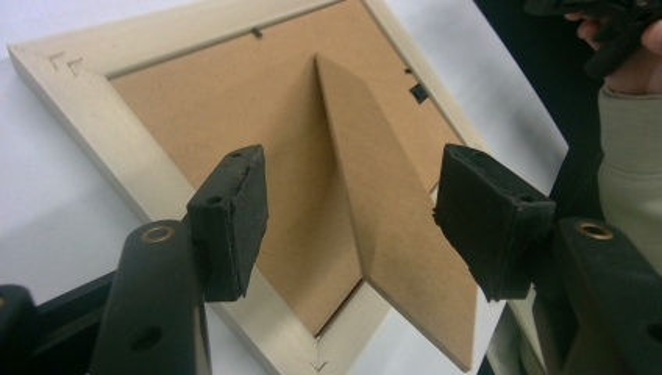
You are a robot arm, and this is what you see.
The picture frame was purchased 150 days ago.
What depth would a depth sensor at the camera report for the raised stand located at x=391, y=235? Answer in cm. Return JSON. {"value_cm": 12.3}
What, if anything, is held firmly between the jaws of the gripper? Nothing; the jaws are open
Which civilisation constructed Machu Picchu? The Inca
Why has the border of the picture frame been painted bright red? It is not red; it is pale beige
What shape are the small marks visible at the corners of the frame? V-shaped
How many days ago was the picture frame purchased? The picture frame was purchased 150 days ago.
